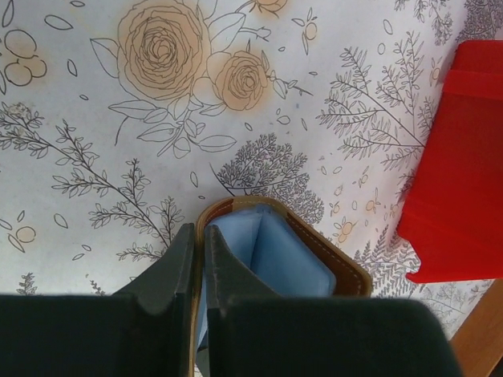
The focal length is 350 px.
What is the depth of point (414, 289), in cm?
33.9
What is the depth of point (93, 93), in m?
0.13
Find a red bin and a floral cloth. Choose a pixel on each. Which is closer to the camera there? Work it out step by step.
Red bin: at (472, 218), depth: about 22.1 cm
Floral cloth: at (75, 114), depth: about 13.0 cm
Compare the depths: 13.0 < 22.1
Answer: floral cloth
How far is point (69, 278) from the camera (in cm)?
15.5
